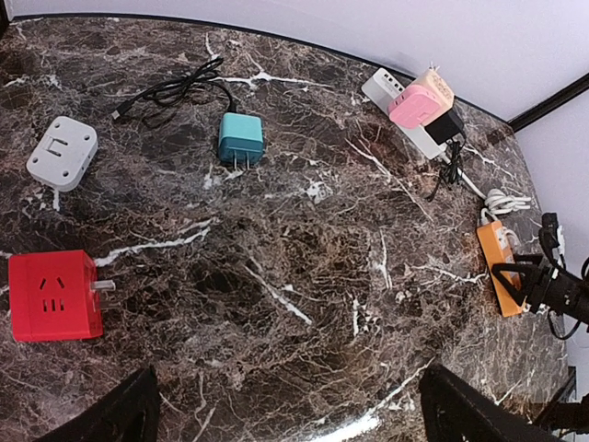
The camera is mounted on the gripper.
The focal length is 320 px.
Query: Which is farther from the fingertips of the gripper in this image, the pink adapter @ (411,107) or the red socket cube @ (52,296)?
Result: The pink adapter
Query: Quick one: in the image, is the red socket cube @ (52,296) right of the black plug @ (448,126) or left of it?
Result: Left
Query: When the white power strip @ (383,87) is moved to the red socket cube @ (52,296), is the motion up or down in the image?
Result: Down
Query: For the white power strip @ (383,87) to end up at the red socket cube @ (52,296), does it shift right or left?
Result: Left
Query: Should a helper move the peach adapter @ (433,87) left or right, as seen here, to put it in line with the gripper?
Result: Left
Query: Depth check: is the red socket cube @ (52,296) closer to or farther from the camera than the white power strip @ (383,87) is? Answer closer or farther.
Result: Closer
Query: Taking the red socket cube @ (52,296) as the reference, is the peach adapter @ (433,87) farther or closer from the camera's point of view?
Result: Farther
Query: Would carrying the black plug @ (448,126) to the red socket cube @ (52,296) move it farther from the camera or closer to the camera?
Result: Closer
